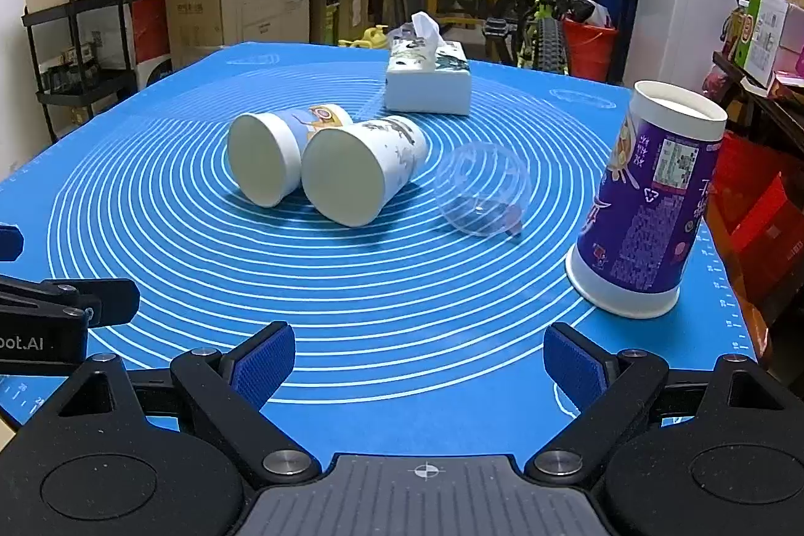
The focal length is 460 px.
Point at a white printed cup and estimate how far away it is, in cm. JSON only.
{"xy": [357, 166], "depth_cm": 28.5}
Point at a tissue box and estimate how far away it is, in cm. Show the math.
Location: (415, 89)
Opposite edges: (386, 74), (470, 78)
Span in pixels = √((470 - 386)² + (78 - 74)²) = 84 px
Physical span ≈ 8.6 cm
Distance from the camera = focal length · physical span / span in pixels = 460 · 8.6 / 84 = 47.1 cm
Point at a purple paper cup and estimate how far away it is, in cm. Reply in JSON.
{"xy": [628, 258], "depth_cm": 23.8}
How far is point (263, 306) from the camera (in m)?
0.244
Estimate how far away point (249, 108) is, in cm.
47.8
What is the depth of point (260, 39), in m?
1.148
